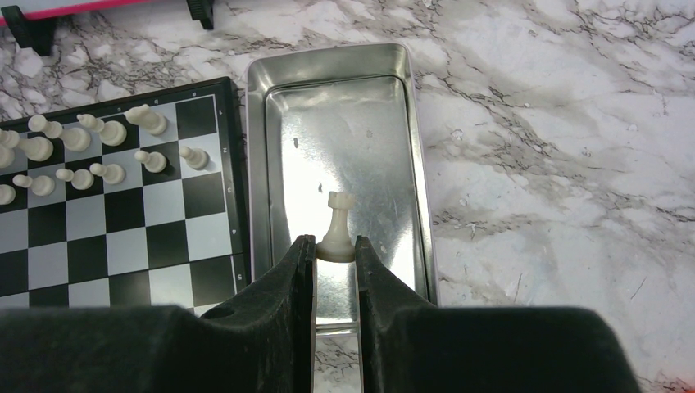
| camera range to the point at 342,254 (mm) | 133 |
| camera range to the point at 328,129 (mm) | 285 |
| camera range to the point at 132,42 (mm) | 315 |
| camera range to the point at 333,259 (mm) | 133 |
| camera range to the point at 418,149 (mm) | 267 |
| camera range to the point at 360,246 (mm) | 127 |
